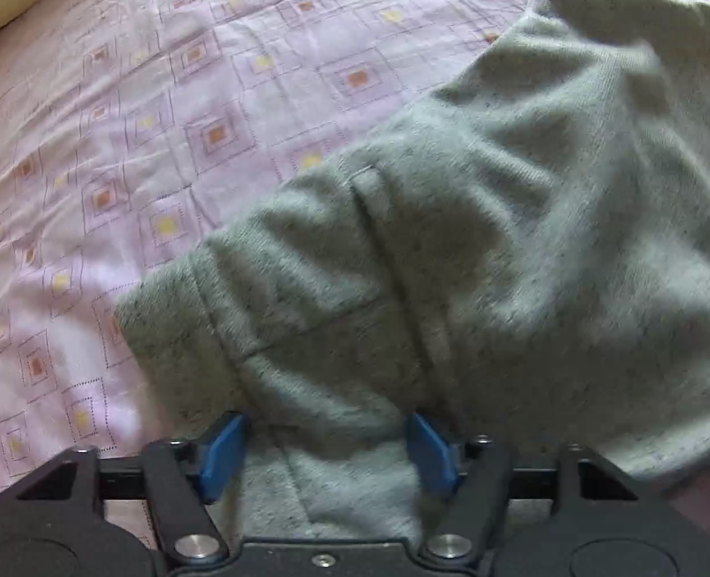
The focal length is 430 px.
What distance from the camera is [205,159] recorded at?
213 mm

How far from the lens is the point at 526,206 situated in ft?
0.471

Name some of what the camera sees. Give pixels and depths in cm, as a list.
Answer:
- bed sheet (121, 118): 24.2 cm

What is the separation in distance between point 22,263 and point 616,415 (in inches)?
13.37

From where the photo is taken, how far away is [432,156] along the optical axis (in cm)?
15.2

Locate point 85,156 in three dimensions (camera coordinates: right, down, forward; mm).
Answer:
(-179, -94, 240)

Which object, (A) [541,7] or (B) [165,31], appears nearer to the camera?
(A) [541,7]

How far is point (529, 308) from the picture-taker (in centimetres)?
13.4

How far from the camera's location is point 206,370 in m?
0.148

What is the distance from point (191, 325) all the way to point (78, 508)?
9.4 cm

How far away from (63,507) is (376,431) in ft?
0.340

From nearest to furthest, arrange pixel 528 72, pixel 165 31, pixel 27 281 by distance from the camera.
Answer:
pixel 528 72
pixel 27 281
pixel 165 31

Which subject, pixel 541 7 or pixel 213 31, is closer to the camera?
pixel 541 7

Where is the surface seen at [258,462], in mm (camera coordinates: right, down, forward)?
(-33, 61, 139)

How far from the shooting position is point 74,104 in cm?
26.4

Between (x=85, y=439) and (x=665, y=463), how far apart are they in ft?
0.858

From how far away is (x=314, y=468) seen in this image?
0.137 m

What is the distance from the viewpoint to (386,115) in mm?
199
